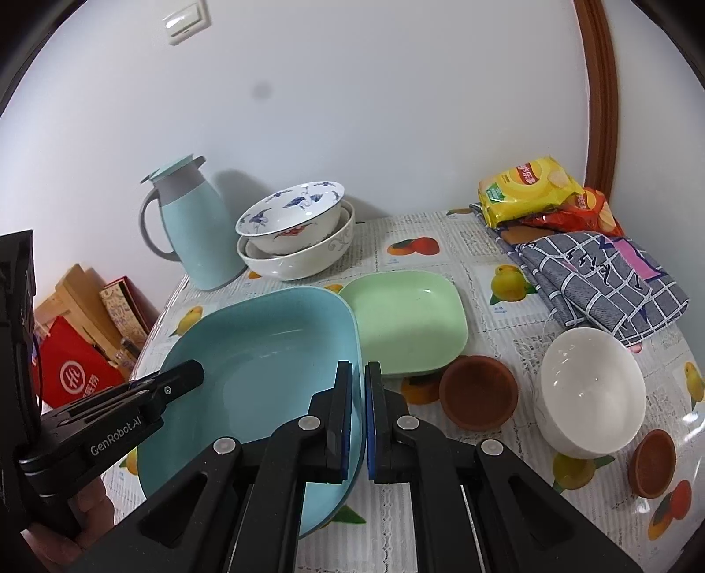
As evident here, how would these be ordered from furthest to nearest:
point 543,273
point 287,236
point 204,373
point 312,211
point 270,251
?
1. point 312,211
2. point 270,251
3. point 287,236
4. point 543,273
5. point 204,373

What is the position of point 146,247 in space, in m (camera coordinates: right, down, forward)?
(-0.545, -0.138, 0.534)

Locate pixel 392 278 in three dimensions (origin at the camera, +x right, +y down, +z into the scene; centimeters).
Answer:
(4.4, -2.8, 34.2)

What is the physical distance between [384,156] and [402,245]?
6.92 inches

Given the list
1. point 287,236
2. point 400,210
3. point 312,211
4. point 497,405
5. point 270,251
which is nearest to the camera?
point 497,405

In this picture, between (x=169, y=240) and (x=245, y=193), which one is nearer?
(x=169, y=240)

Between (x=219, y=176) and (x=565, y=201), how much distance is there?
0.65m

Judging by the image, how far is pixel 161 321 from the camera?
1.356 feet

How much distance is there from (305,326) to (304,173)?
393mm

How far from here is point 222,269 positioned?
43.8 centimetres

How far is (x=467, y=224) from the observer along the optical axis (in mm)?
445

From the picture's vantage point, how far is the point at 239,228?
14.98 inches

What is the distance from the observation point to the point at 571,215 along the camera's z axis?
335 millimetres

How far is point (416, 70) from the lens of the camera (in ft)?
1.09

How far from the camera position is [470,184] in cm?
47.3

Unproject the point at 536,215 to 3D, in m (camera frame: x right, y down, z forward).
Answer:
(0.303, -0.145, 0.372)

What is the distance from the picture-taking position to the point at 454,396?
0.21 metres

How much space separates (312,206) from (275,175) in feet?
0.33

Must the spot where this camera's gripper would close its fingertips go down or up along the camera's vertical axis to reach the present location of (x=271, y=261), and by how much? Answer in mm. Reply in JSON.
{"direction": "up", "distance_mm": 89}

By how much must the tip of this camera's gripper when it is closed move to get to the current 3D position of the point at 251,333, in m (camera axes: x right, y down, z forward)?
(-0.074, -0.014, 0.047)

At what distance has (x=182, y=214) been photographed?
35.5 cm

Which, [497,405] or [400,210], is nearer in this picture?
[497,405]

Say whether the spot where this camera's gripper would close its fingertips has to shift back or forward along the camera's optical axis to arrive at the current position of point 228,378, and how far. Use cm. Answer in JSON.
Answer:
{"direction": "forward", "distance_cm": 3.6}

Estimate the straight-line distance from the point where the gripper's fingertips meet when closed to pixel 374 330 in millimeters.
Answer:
186

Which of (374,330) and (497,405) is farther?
(374,330)
